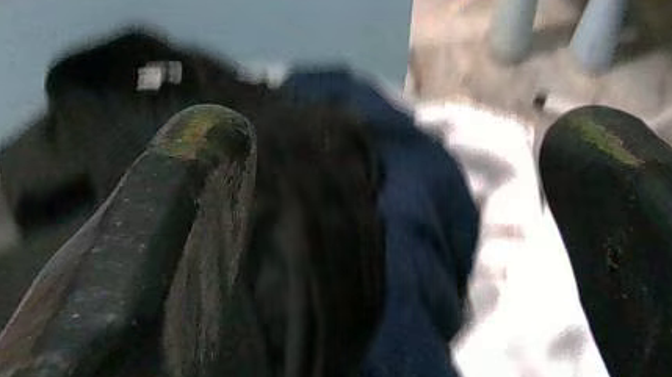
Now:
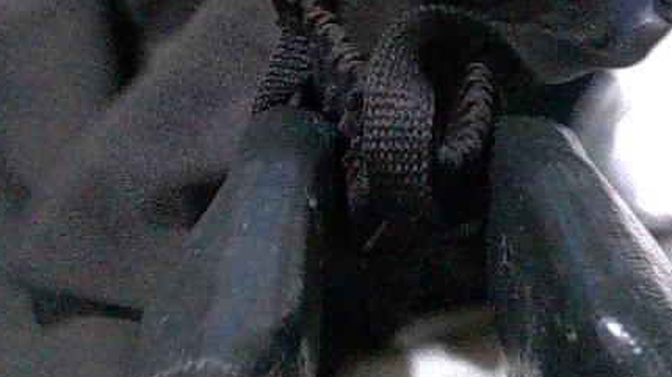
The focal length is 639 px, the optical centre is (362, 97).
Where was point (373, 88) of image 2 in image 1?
out of view
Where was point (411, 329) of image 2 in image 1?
out of view
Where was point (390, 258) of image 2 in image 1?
out of view
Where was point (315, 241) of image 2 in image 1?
on the gripper
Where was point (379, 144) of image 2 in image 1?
out of view
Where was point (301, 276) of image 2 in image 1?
on the gripper
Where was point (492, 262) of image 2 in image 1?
on the gripper
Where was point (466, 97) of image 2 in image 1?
out of view
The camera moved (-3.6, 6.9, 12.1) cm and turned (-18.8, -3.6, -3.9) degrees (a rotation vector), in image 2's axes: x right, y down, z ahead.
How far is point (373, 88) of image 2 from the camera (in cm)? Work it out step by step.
Same point in image 1: out of view, so can't triangulate
Estimated depth ~ 7.4 cm
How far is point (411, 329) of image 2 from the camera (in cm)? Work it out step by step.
Same point in image 1: out of view, so can't triangulate
Estimated depth ~ 9.1 cm
